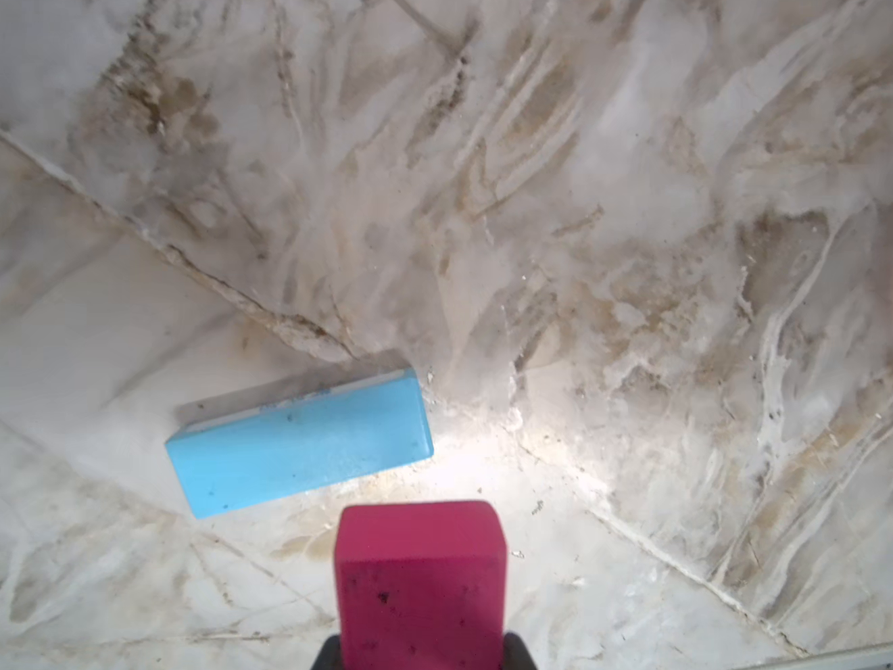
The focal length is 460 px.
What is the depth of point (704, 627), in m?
0.209
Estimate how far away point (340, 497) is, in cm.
17.5
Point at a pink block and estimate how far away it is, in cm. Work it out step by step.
Pixel: (421, 555)
Edge pixels: (342, 645), (502, 645)
Size in pixels = 502 − 342 = 160 px
Actual size ≈ 2.8 cm
Distance from the camera = focal length × actual size ÷ size in pixels = 460 × 2.8 ÷ 160 = 8.1 cm
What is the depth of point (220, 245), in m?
0.147
